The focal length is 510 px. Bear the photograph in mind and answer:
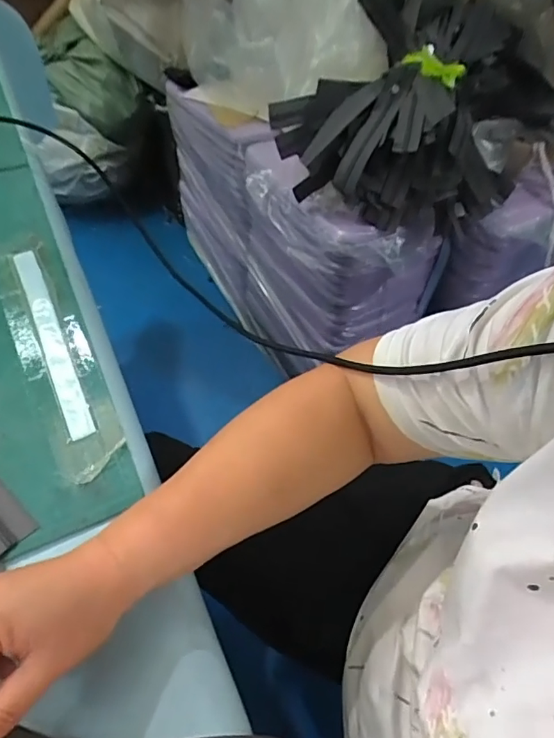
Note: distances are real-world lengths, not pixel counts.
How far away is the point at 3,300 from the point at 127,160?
1103 millimetres

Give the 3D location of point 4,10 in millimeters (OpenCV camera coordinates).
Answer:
(-466, -611, 901)

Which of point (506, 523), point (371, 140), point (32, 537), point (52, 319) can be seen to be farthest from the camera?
point (371, 140)

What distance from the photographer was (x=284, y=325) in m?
1.168

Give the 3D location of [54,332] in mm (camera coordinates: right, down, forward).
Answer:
(-195, -31, 447)

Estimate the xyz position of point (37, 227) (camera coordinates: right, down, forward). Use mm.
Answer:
(-241, -142, 520)

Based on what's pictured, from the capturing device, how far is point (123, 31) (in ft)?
4.091

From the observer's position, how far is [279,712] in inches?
33.79

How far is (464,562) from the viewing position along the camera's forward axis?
0.283m

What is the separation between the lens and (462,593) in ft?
0.898

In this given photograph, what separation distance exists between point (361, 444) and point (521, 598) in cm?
15.0

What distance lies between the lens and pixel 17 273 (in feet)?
1.586

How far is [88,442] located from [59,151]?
1.239 metres

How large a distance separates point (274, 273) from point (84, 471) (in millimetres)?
794

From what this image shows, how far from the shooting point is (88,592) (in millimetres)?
282

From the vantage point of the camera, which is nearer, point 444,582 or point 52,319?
point 444,582

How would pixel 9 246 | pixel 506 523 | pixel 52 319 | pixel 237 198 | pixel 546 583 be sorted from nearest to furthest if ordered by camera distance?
pixel 546 583
pixel 506 523
pixel 52 319
pixel 9 246
pixel 237 198

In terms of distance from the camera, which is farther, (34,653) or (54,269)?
(54,269)

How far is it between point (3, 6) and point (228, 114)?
432 millimetres

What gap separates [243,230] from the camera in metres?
1.154

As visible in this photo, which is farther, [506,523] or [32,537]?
[32,537]

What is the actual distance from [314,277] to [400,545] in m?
0.615

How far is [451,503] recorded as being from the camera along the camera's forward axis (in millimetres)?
480
